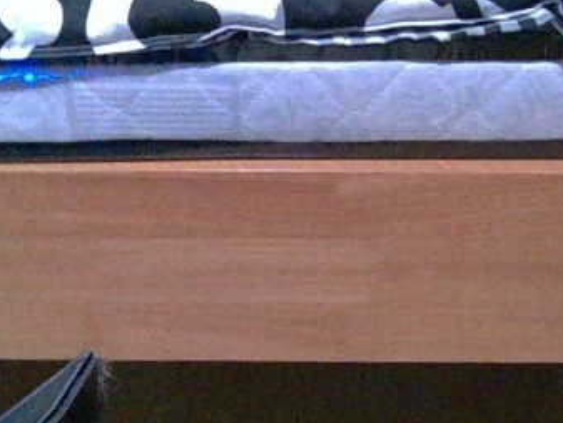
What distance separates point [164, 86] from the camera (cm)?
42.1 cm
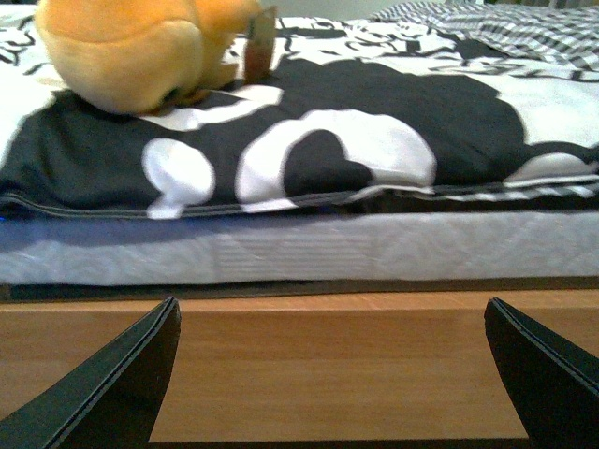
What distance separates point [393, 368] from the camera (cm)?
28.1 cm
